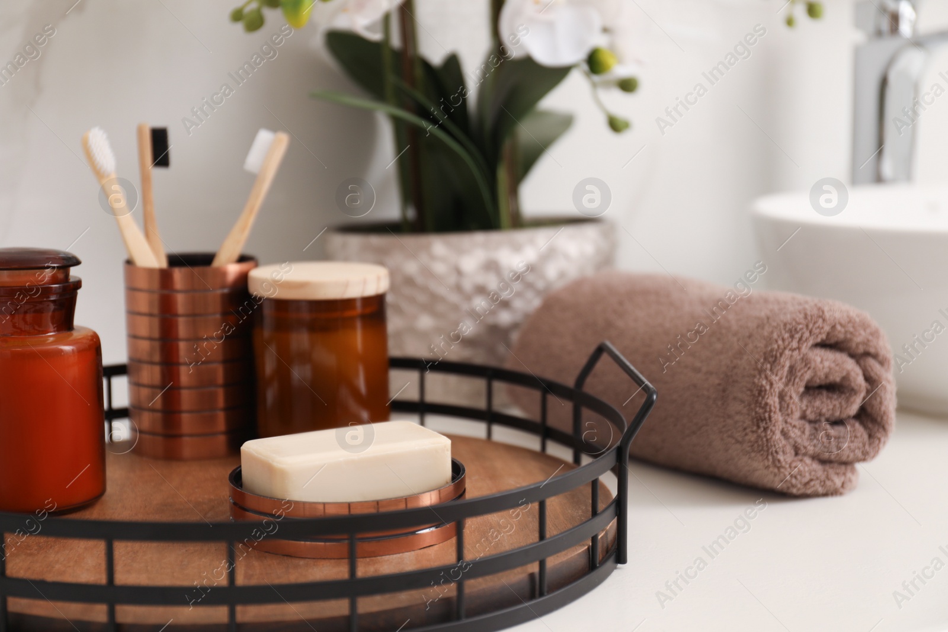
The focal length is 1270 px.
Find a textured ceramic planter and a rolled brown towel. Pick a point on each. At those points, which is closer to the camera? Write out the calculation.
Textured ceramic planter: pixel (473, 282), depth ≈ 82.9 cm
Rolled brown towel: pixel (724, 374), depth ≈ 68.0 cm
Compare the depths: 68.0 < 82.9
Answer: rolled brown towel
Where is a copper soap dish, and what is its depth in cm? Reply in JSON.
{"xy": [341, 542], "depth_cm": 55.9}
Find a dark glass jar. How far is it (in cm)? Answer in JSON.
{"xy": [320, 345], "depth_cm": 66.6}
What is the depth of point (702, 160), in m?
1.080
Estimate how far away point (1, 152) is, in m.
0.765
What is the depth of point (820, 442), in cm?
67.5
